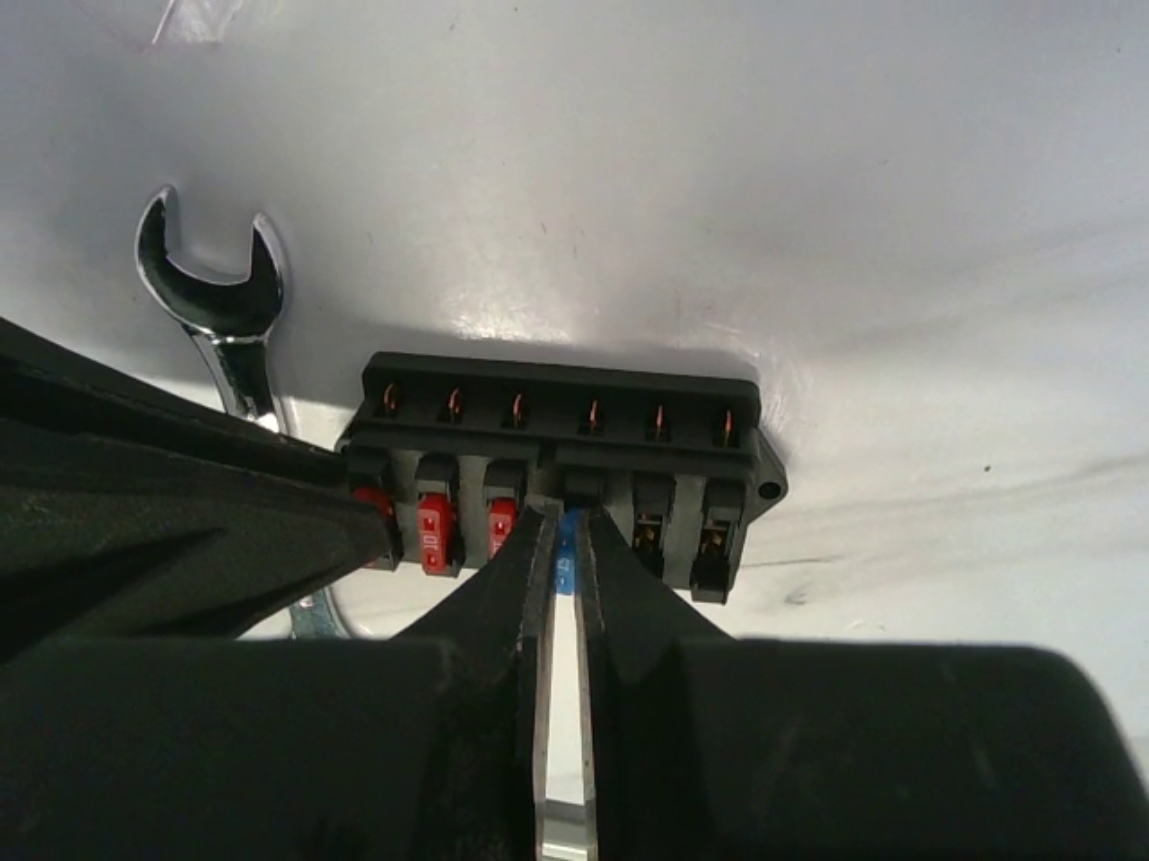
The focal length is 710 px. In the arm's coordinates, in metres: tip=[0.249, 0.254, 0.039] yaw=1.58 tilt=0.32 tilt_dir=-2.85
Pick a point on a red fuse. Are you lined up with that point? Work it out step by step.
Red fuse: pixel (437, 512)
Spot straight below the gripper: (558, 492)
Offset right in the image: about -0.026 m
Offset up in the image: about -0.001 m
Image right, in the arm's axes = (cos(yaw), sin(yaw)) = (cos(1.58), sin(1.58)) = (-0.009, 1.000)
Image up, in the arm's axes = (-sin(yaw), cos(yaw)) = (-1.000, -0.009)
Move = offset right * image right + offset up * image up = -0.026 * (-0.009, 1.000) + (-0.001) * (-1.000, -0.009) = (0.001, -0.026) m
New position = tip + move = (0.249, 0.254) + (0.001, -0.026) = (0.250, 0.228) m
Length of the move = sqrt(0.001^2 + (-0.026)^2) = 0.026 m
Lined up (within 0.02 m)? 0.026 >= 0.02, so no
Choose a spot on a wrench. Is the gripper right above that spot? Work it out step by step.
Wrench: pixel (225, 314)
Spot straight below the gripper: (558, 492)
Offset right in the image: about -0.081 m
Offset up in the image: about 0.032 m
Image right, in the arm's axes = (cos(yaw), sin(yaw)) = (cos(1.58), sin(1.58)) = (-0.009, 1.000)
Image up, in the arm's axes = (-sin(yaw), cos(yaw)) = (-1.000, -0.009)
Move = offset right * image right + offset up * image up = -0.081 * (-0.009, 1.000) + 0.032 * (-1.000, -0.009) = (-0.031, -0.081) m
New position = tip + move = (0.249, 0.254) + (-0.031, -0.081) = (0.218, 0.173) m
Length of the move = sqrt((-0.031)^2 + (-0.081)^2) = 0.087 m
Lined up (within 0.02 m)? 0.087 >= 0.02, so no
